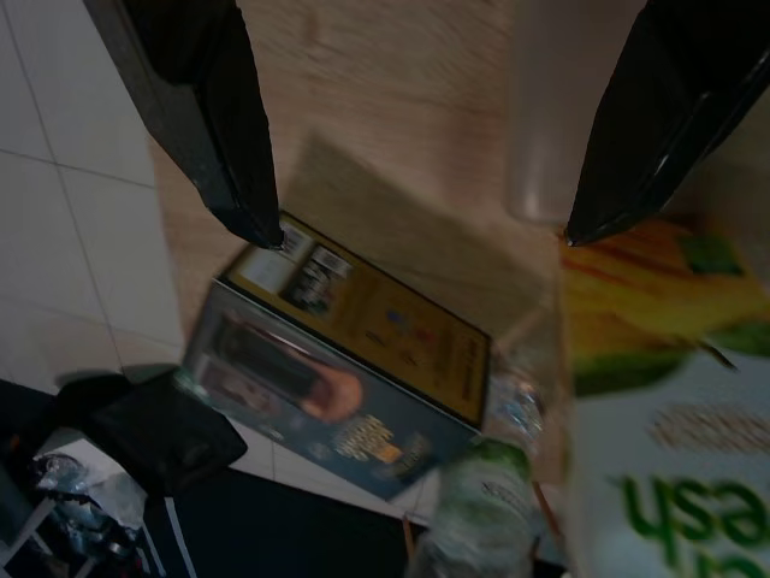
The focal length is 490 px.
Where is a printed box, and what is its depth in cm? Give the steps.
Location: (350, 363)
Edges: (212, 287), (467, 442)
Apparent size = √((467 - 212)² + (442 - 287)²) = 298 px
True size ≈ 13.6 cm
Distance from the camera = focal length × true size / apparent size = 490 × 13.6 / 298 = 22.4 cm
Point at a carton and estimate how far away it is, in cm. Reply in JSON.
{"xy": [656, 399], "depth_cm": 14.0}
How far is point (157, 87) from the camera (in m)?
0.06
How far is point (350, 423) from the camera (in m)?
0.24
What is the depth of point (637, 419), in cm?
13.6
